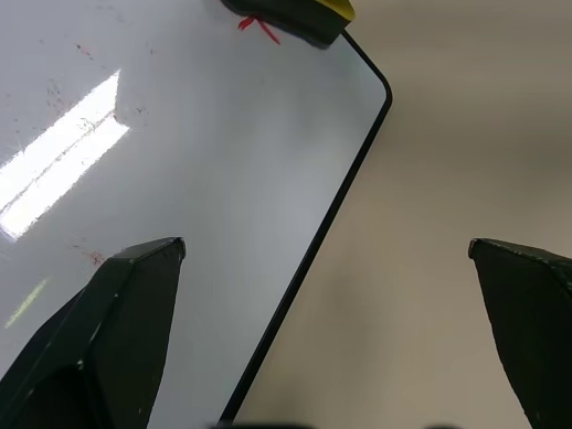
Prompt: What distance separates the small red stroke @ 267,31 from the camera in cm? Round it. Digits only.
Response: 20

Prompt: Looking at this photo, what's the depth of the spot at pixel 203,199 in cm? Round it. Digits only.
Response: 16

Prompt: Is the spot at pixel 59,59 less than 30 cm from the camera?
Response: yes

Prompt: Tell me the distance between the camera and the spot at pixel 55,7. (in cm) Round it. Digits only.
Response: 15

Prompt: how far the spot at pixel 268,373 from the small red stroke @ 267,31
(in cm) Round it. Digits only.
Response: 15

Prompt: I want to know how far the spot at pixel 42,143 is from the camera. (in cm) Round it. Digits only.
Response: 14

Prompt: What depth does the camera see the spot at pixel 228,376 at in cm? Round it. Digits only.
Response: 15

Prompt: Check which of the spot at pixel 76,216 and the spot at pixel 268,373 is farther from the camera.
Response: spot at pixel 268,373

